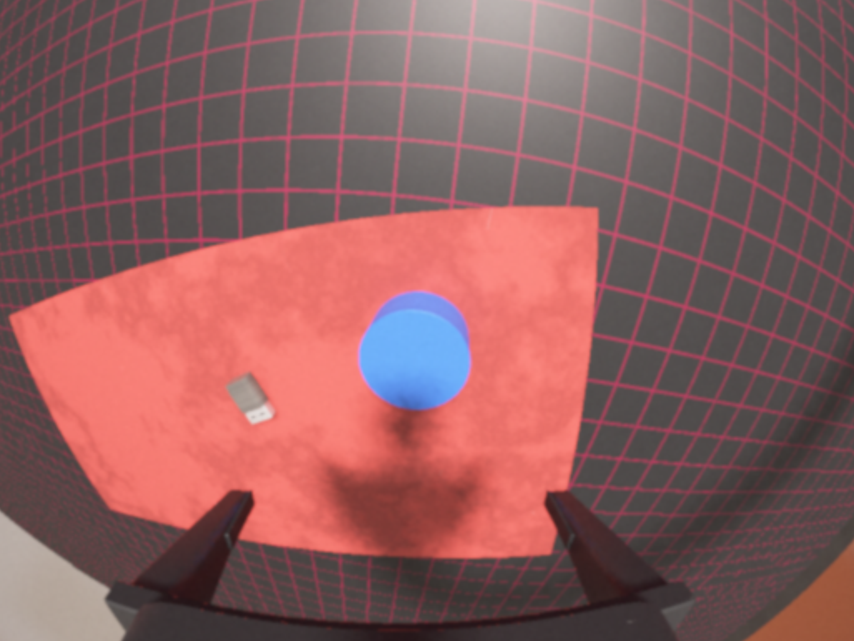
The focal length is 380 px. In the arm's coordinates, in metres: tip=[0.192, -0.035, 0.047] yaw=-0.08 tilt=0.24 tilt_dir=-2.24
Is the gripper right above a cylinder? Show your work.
Cylinder: at (417, 352)
Spot straight below the gripper: (426, 352)
Gap right in the image ≈ -0.004 m
Gap up in the image ≈ 0.000 m
Image right, in the arm's axes = (cos(yaw), sin(yaw)) = (cos(-0.08), sin(-0.08)) = (0.997, -0.080)
Image up, in the arm's axes = (-sin(yaw), cos(yaw)) = (0.080, 0.997)
Move = gap right × image right + gap up × image up = -0.004 × (0.997, -0.080) + 0.000 × (0.080, 0.997) = (-0.004, 0.000) m
Target = tip + move = (0.192, -0.035) + (-0.004, 0.000) = (0.188, -0.035) m
Length of the move = √((-0.004)² + 0.000²) = 0.004 m
Lined up (within 0.02 m)? 0.004 < 0.02, so yes
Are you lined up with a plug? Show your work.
Plug: at (250, 397)
Spot straight below the gripper: (426, 352)
Gap right in the image ≈ -0.102 m
Gap up in the image ≈ -0.043 m
Image right, in the arm's axes = (cos(yaw), sin(yaw)) = (cos(-0.08), sin(-0.08)) = (0.997, -0.080)
Image up, in the arm's axes = (-sin(yaw), cos(yaw)) = (0.080, 0.997)
Move = gap right × image right + gap up × image up = -0.102 × (0.997, -0.080) + (-0.043) × (0.080, 0.997) = (-0.105, -0.035) m
Target = tip + move = (0.192, -0.035) + (-0.105, -0.035) = (0.087, -0.070) m
Length of the move = √((-0.105)² + (-0.035)²) = 0.111 m
Lined up (within 0.02 m)? 0.111 ≥ 0.02, so no
